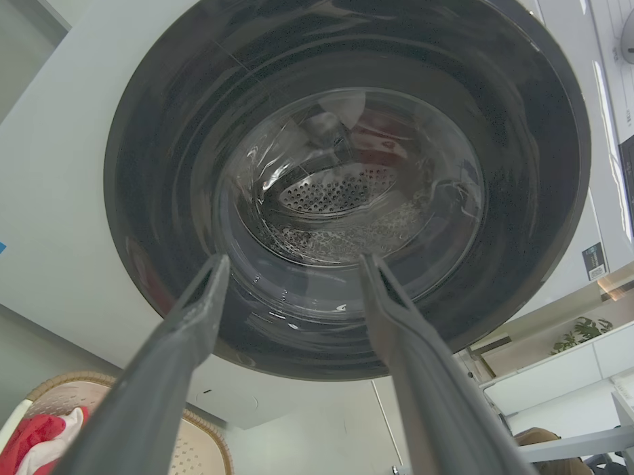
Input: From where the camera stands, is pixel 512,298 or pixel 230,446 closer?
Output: pixel 512,298
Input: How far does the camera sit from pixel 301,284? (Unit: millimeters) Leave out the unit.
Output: 457
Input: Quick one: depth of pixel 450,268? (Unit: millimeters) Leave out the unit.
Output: 417
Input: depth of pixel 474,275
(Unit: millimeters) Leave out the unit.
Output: 411
